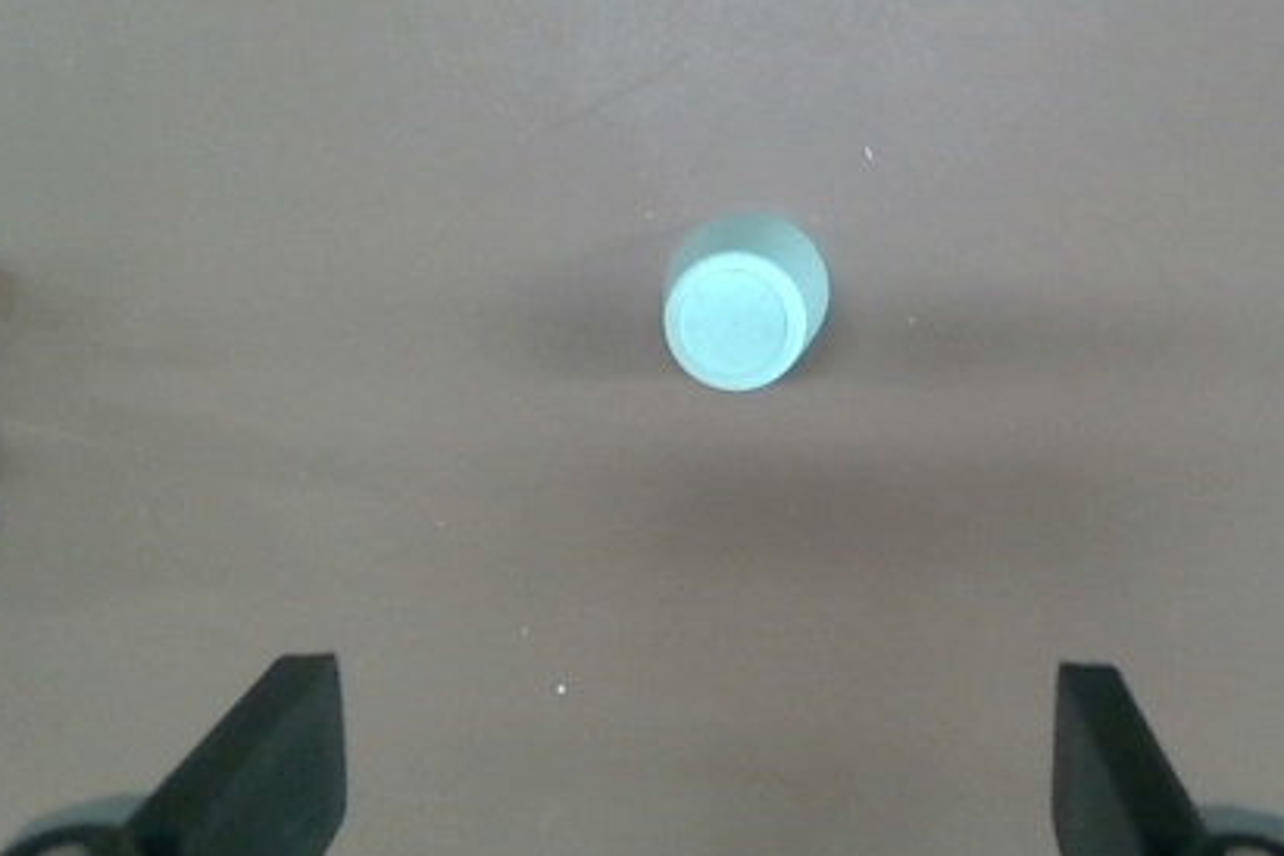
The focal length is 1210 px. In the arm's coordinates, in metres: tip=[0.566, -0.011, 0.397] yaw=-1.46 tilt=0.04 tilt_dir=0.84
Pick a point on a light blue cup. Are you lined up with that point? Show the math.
Light blue cup: at (745, 279)
Going straight down, the gripper lands at: (777, 332)
Error right in the image ~ -0.012 m
Error up in the image ~ 0.021 m
Image right, in the arm's axes = (cos(yaw), sin(yaw)) = (cos(-1.46), sin(-1.46)) = (0.111, -0.994)
Image up, in the arm's axes = (-sin(yaw), cos(yaw)) = (0.994, 0.111)
Move = error right * image right + error up * image up = -0.012 * (0.111, -0.994) + 0.021 * (0.994, 0.111) = (0.020, 0.014) m
Target = tip + move = (0.566, -0.011) + (0.020, 0.014) = (0.586, 0.003) m
Distance to move = sqrt(0.020**2 + 0.014**2) = 0.024 m
Lined up (within 0.02 m)? 0.024 >= 0.02, so no
